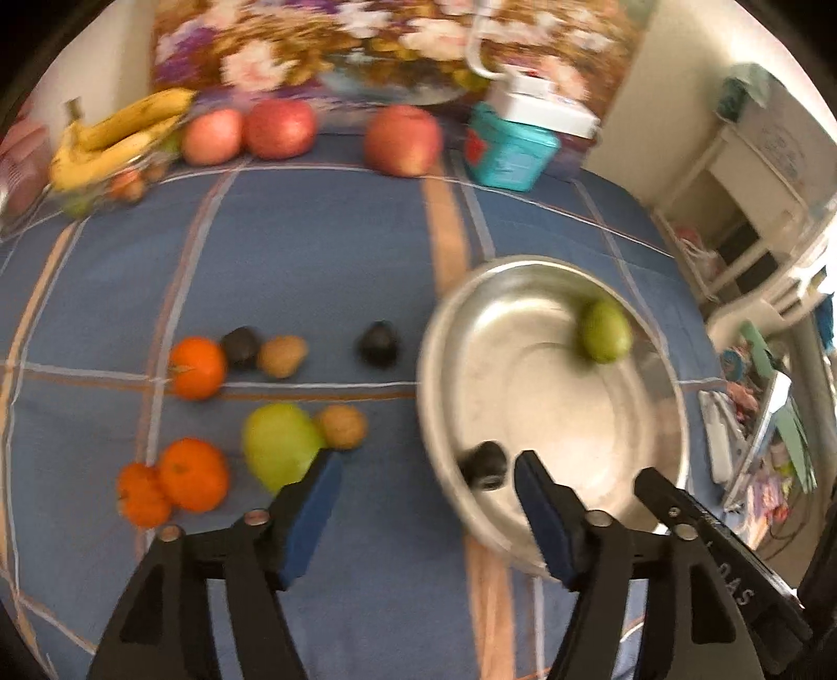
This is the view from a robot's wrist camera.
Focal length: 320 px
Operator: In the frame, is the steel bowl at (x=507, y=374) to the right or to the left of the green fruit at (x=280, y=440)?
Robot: right
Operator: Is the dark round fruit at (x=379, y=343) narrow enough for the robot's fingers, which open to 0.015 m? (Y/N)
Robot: N
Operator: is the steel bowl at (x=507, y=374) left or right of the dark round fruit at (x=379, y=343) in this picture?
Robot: right
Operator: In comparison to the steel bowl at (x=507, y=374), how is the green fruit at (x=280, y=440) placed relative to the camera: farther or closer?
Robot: closer
